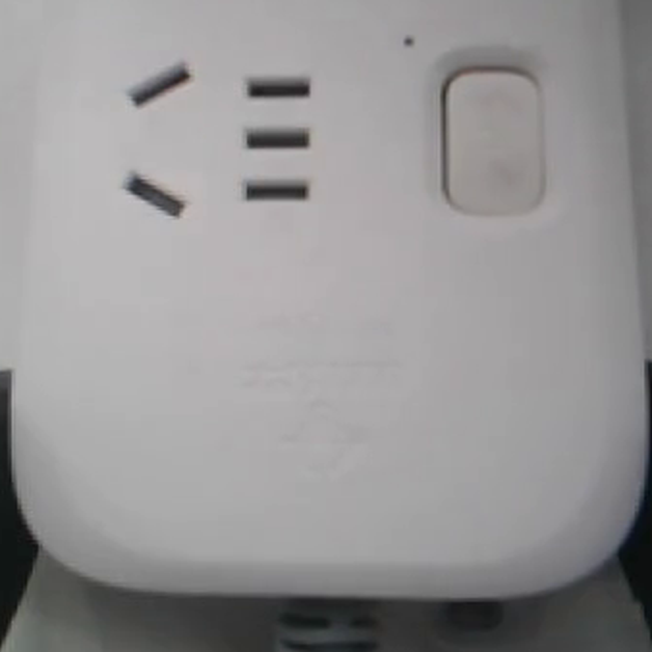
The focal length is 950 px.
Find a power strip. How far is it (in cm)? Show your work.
Pixel: (332, 361)
Edge pixels: (33, 200), (629, 200)
Apparent size = 629 - 33 = 596 px
Real size ≈ 7.0 cm
Distance = focal length * real size / apparent size = 950 * 7.0 / 596 = 11.2 cm
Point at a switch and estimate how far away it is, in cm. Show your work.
Pixel: (490, 107)
Edge pixels: (494, 70), (494, 215)
Apparent size = 215 - 70 = 145 px
Real size ≈ 1.7 cm
Distance = focal length * real size / apparent size = 950 * 1.7 / 145 = 11.1 cm
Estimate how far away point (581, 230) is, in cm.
10.7
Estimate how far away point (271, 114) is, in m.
0.11
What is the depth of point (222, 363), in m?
0.11
